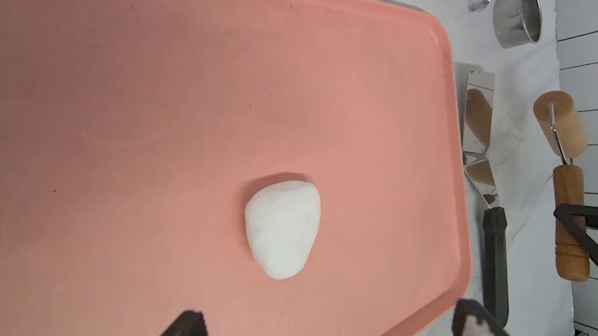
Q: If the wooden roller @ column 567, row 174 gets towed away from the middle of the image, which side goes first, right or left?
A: right
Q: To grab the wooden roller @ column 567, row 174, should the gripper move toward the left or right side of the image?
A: right
